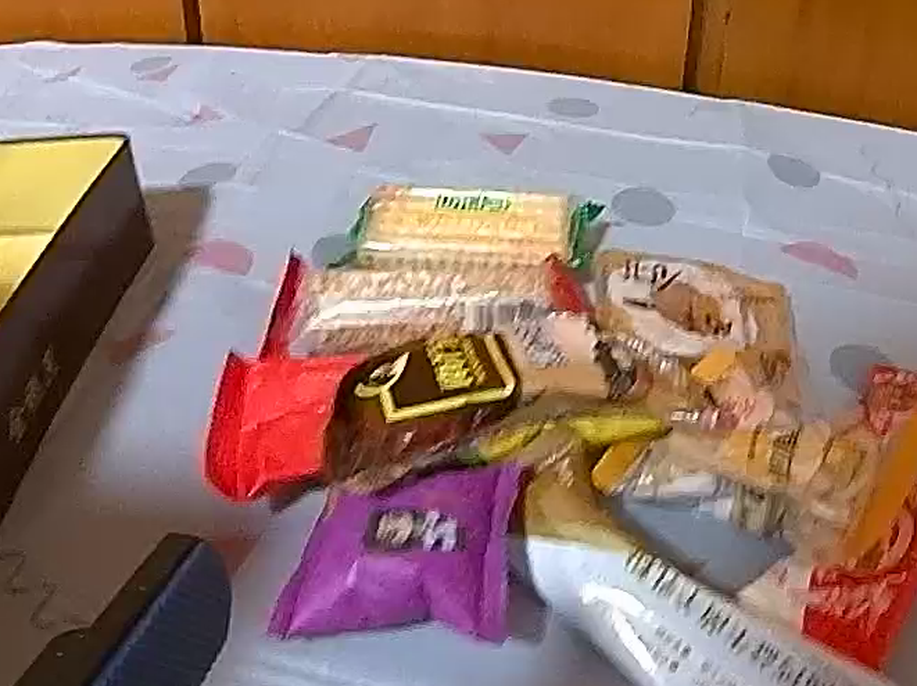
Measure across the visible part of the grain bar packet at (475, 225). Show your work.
Physical span ≈ 10.1 cm
Endpoints: (354, 225), (594, 226)
Span in pixels = √((594 − 354)² + (226 − 225)²) = 240 px
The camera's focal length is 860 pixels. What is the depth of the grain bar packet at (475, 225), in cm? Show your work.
Distance from the camera = focal length × physical span ÷ span in pixels = 860 × 10.1 ÷ 240 = 36.2 cm
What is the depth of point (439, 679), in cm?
20.7
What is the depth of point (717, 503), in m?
0.26
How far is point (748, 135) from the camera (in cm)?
48.3
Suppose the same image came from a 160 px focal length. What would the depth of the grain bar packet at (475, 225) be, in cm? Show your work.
Distance from the camera = focal length × physical span ÷ span in pixels = 160 × 10.1 ÷ 240 = 6.7 cm
